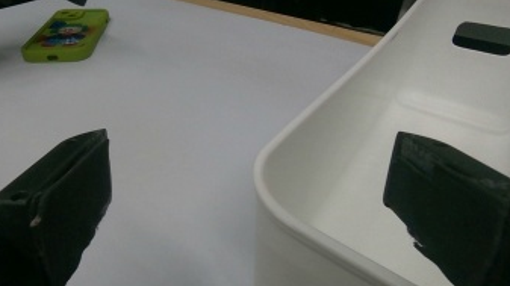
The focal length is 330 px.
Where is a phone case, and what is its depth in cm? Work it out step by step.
Pixel: (67, 34)
Edge pixels: (31, 36), (100, 36)
Apparent span = 100 − 31 = 69 px
Actual span ≈ 8.5 cm
Depth = focal length × actual span / apparent span = 330 × 8.5 / 69 = 40.7 cm
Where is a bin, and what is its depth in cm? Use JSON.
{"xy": [438, 100], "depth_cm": 28.6}
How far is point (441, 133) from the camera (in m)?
0.26
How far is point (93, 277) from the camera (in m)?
0.17
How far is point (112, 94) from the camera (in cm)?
31.4
